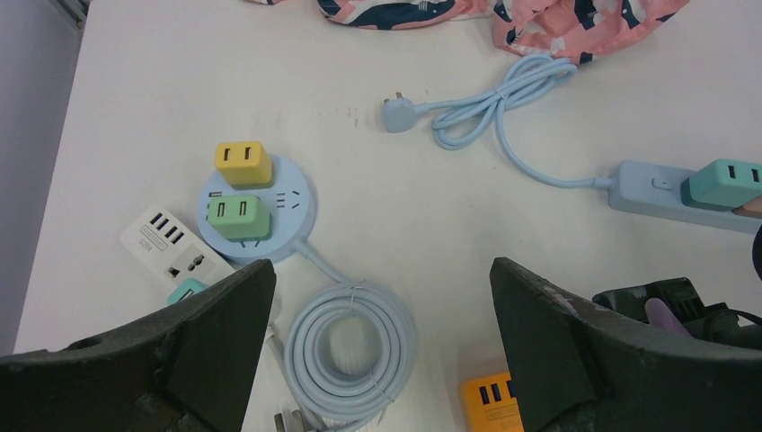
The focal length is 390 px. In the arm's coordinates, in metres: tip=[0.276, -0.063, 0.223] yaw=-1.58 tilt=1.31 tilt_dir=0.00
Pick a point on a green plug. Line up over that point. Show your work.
Green plug: at (236, 213)
Going straight down, the gripper lands at: (394, 331)
Offset right in the picture: about -0.125 m
Offset up in the picture: about 0.088 m
Picture right, in the arm's axes = (cos(yaw), sin(yaw)) = (cos(-1.58), sin(-1.58)) = (-0.009, -1.000)
Picture up, in the arm's axes = (-sin(yaw), cos(yaw)) = (1.000, -0.009)
Move = offset right * picture right + offset up * picture up = -0.125 * (-0.009, -1.000) + 0.088 * (1.000, -0.009) = (0.089, 0.124) m
Goal = tip + move = (0.276, -0.063) + (0.089, 0.124) = (0.365, 0.061) m
Distance to move = sqrt(0.089^2 + 0.124^2) = 0.153 m
Lined up before the move (within 0.02 m)? 0.153 >= 0.02, so no
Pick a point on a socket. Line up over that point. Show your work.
Socket: at (160, 240)
Going straight down, the gripper lands at: (394, 331)
Offset right in the picture: about -0.212 m
Offset up in the picture: about 0.082 m
Picture right, in the arm's axes = (cos(yaw), sin(yaw)) = (cos(-1.58), sin(-1.58)) = (-0.009, -1.000)
Picture up, in the arm's axes = (-sin(yaw), cos(yaw)) = (1.000, -0.009)
Move = offset right * picture right + offset up * picture up = -0.212 * (-0.009, -1.000) + 0.082 * (1.000, -0.009) = (0.084, 0.211) m
Goal = tip + move = (0.276, -0.063) + (0.084, 0.211) = (0.360, 0.148) m
Distance to move = sqrt(0.084^2 + 0.211^2) = 0.227 m
Lined up before the move (within 0.02 m)? 0.227 >= 0.02, so no
